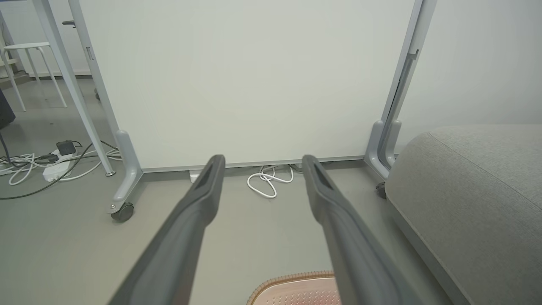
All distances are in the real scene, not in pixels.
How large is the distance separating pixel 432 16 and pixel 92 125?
1.25 meters

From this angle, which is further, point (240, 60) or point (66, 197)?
point (66, 197)

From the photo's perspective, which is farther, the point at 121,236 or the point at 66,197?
the point at 66,197

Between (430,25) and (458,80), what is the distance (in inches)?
10.08

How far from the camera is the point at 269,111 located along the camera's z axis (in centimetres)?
72.4

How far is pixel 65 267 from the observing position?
51.9 cm

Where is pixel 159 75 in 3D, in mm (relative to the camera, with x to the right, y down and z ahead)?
(-338, -216, 620)

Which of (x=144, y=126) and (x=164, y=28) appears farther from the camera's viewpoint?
(x=144, y=126)

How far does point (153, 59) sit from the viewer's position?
595 millimetres

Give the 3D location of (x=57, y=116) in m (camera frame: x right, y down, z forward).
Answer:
(-1.559, -0.220, 1.436)

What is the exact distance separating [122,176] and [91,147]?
1.207ft

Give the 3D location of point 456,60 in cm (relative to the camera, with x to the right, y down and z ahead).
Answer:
(65.2, -30.2, 70.0)

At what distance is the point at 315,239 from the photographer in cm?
62.0

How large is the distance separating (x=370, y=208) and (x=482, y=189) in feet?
1.29

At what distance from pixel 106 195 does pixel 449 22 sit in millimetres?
1332

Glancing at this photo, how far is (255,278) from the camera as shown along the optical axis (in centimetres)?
51.9

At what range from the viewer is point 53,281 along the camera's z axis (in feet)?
1.60

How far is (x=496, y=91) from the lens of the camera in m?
0.78

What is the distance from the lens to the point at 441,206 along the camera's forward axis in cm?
43.2

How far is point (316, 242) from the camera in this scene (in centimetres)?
61.2

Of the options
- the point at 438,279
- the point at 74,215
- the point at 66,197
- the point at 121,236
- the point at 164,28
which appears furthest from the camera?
the point at 66,197

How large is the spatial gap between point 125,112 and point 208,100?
27.6 cm

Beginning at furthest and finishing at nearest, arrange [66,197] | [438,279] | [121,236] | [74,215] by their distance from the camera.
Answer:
1. [66,197]
2. [74,215]
3. [121,236]
4. [438,279]
